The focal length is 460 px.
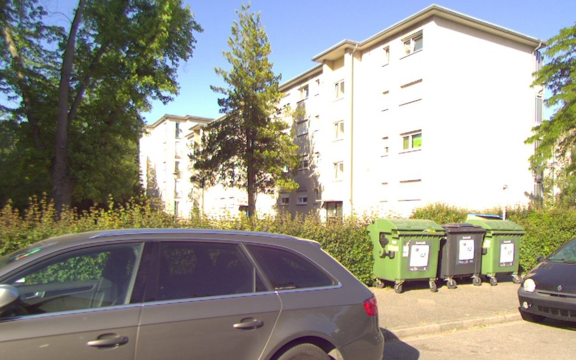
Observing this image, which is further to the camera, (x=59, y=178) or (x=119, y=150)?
(x=119, y=150)

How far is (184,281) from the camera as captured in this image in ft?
13.5

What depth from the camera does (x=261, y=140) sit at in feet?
97.3

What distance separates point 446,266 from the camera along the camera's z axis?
958cm

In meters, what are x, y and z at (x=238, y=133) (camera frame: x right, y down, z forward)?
(-3.22, -2.89, 30.28)

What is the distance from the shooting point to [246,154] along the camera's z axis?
2860 cm

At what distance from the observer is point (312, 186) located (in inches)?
1369

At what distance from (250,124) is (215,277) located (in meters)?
24.2

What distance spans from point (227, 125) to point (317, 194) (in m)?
8.56

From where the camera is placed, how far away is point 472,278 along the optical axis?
10039 millimetres

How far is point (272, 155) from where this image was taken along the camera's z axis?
29.2 metres

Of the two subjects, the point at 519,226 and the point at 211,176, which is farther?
the point at 211,176

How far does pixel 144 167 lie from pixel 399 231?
216 feet

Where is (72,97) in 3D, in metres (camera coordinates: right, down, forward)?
(-9.31, -3.41, 20.33)

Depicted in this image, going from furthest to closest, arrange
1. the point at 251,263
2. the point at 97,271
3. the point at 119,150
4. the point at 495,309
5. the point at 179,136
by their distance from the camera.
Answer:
the point at 179,136
the point at 119,150
the point at 495,309
the point at 97,271
the point at 251,263

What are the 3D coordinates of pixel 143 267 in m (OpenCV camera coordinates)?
(-0.88, 0.51, 2.76)

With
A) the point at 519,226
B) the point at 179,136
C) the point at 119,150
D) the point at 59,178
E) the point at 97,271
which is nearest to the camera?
the point at 97,271

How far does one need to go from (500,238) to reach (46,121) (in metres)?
17.6

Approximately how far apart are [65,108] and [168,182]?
4408 cm

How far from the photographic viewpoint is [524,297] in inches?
264

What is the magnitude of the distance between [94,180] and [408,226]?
47.5ft

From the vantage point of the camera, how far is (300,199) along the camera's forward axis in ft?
120

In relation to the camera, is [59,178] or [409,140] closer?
[59,178]
